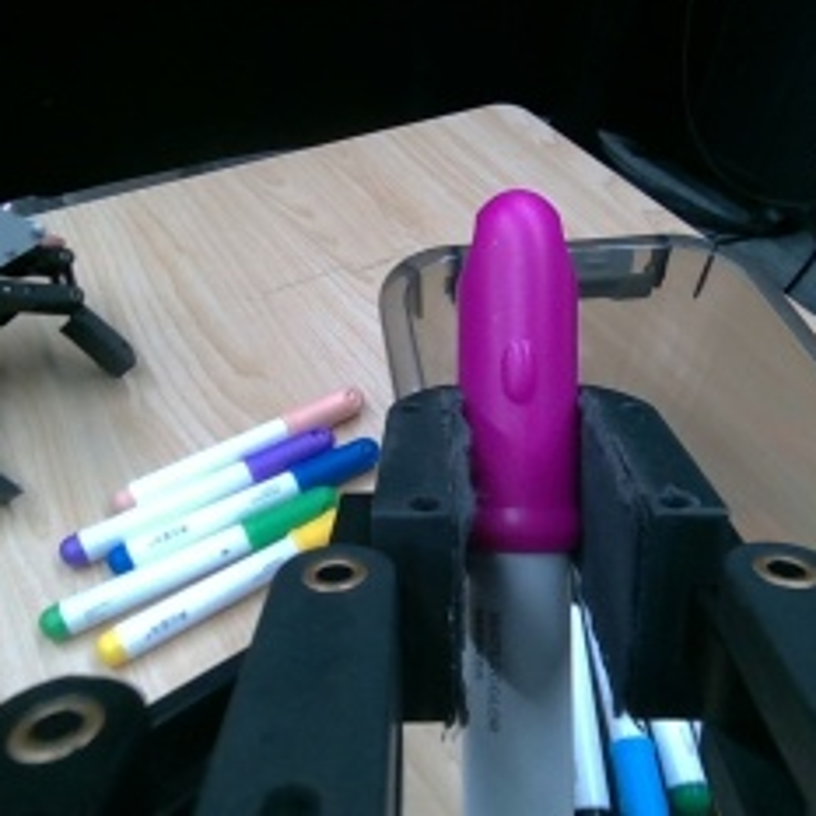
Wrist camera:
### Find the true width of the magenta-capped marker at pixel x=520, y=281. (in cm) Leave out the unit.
1.7

